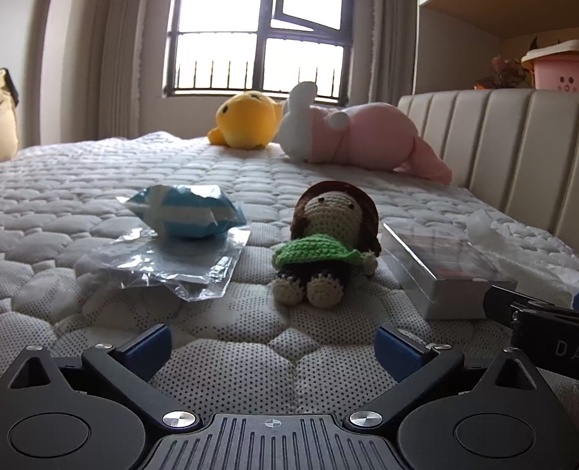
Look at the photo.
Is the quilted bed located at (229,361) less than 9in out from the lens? Yep
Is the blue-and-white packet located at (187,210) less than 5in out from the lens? Nope
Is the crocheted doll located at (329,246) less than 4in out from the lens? Nope
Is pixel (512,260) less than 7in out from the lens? Nope
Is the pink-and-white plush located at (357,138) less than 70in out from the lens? Yep
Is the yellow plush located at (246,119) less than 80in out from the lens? Yep
